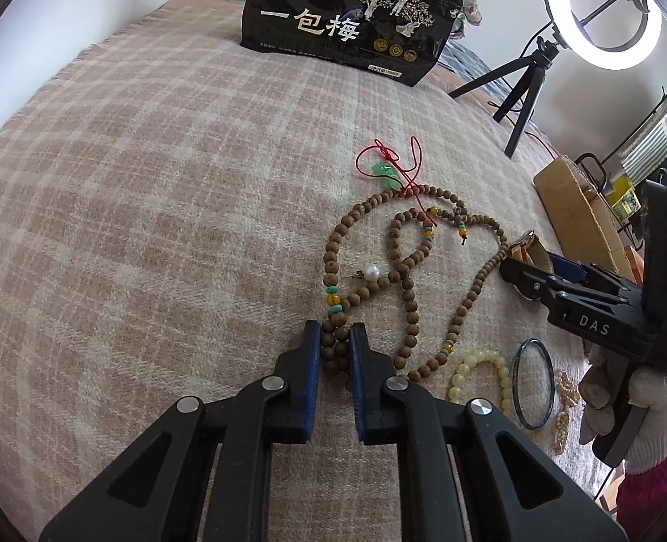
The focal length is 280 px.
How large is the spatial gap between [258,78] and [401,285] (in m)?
0.20

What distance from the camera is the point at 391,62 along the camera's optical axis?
25.4 cm

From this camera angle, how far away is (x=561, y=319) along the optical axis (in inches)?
4.57

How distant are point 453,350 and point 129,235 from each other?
181 mm

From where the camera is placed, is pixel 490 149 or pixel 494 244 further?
pixel 490 149

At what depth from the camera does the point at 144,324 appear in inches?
3.76

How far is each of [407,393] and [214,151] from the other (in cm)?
15.5

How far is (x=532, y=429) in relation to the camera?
0.436 ft

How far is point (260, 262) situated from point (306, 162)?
7.4 centimetres

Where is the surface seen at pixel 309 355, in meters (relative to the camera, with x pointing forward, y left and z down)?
(0.094, 0.009, 0.030)

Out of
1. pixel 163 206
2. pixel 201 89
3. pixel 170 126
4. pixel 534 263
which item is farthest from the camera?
pixel 534 263

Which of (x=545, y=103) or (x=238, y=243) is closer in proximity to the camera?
(x=238, y=243)

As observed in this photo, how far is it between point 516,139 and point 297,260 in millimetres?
372

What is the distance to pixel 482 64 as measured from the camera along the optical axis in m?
0.88

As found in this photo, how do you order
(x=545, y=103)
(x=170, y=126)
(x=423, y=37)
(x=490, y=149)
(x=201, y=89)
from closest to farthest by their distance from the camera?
(x=170, y=126)
(x=201, y=89)
(x=423, y=37)
(x=490, y=149)
(x=545, y=103)

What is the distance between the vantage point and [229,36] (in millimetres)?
217

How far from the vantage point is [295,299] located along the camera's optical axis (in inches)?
4.87

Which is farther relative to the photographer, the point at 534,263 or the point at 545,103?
the point at 545,103

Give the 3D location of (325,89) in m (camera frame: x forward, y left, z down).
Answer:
(0.209, 0.007, -0.162)

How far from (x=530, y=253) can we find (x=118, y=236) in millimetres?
296

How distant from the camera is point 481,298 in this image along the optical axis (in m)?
0.16

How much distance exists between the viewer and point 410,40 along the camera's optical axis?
228 mm

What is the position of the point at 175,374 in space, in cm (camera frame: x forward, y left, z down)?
(9.3, 6.4, 4.3)
